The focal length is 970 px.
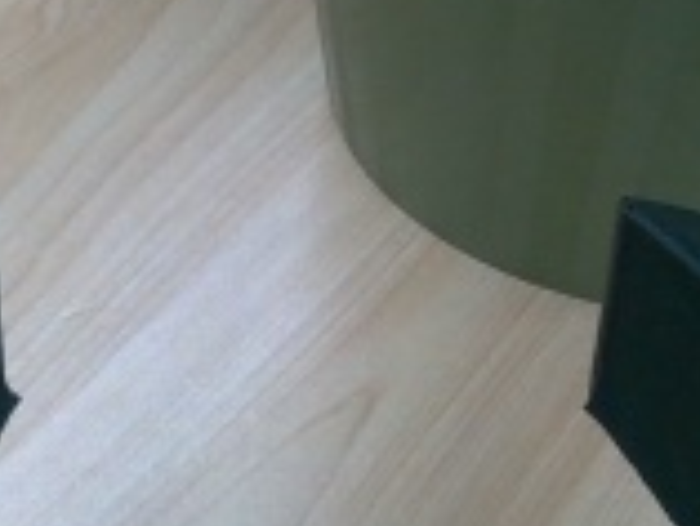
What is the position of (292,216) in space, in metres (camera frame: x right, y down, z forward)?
(-0.014, -0.011, 0.229)

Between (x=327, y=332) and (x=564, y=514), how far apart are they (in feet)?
0.19

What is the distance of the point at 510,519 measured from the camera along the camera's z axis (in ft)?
0.59

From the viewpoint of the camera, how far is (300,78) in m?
0.26

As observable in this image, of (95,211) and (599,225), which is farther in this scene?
(95,211)

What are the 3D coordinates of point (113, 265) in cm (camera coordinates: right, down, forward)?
(-5.5, 0.0, 21.9)

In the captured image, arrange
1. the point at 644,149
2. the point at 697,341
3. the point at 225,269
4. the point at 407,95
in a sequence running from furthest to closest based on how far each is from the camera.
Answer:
1. the point at 225,269
2. the point at 407,95
3. the point at 644,149
4. the point at 697,341

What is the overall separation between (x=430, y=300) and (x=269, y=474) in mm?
53

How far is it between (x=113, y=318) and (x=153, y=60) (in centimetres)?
9.0

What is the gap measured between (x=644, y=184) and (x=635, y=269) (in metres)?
0.08

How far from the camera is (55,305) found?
0.694 ft

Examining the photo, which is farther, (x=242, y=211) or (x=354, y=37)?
(x=242, y=211)

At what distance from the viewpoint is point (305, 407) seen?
0.642 feet

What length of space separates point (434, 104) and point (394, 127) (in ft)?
0.06

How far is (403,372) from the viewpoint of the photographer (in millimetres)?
201

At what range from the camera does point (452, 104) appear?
0.19 meters

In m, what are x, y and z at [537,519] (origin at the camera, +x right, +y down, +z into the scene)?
(0.033, 0.047, 0.182)

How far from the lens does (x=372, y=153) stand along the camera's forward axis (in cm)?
22.8

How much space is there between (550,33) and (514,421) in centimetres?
7.5

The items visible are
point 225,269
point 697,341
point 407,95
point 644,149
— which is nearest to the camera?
point 697,341

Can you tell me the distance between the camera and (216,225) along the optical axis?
22.7 centimetres

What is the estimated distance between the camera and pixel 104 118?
9.90 inches
